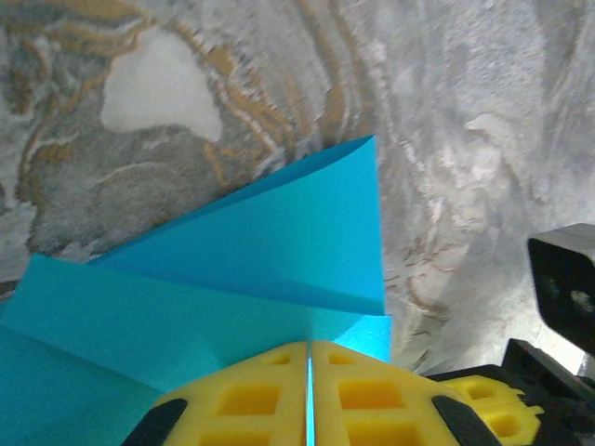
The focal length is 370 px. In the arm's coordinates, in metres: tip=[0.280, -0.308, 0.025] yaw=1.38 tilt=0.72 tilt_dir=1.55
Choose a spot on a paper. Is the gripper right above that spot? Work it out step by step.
Paper: pixel (271, 267)
Where the gripper would land: (280, 340)
Error right in the picture ≈ -0.011 m
Error up in the picture ≈ 0.030 m
Picture right, in the arm's axes = (cos(yaw), sin(yaw)) = (cos(1.38), sin(1.38)) = (0.190, 0.982)
Picture up, in the arm's axes = (-sin(yaw), cos(yaw)) = (-0.982, 0.190)
Move = error right × picture right + error up × picture up = -0.011 × (0.190, 0.982) + 0.030 × (-0.982, 0.190) = (-0.032, -0.005) m
Target = tip + move = (0.280, -0.308) + (-0.032, -0.005) = (0.248, -0.313) m
Length of the move = √((-0.032)² + (-0.005)²) = 0.032 m
Lined up (within 0.02 m)? 0.032 ≥ 0.02, so no
